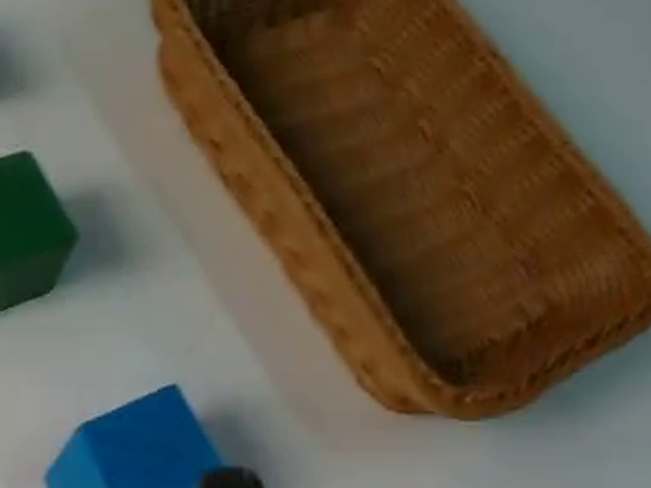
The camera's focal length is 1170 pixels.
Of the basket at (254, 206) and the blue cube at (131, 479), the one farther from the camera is the basket.
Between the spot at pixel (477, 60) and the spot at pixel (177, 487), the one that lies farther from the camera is the spot at pixel (477, 60).
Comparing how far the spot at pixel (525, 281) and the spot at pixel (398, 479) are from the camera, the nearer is the spot at pixel (398, 479).
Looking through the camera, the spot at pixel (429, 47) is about 69.3 cm away.
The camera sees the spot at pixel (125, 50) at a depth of 65.7 cm.
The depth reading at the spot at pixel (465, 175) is 68.9 cm.
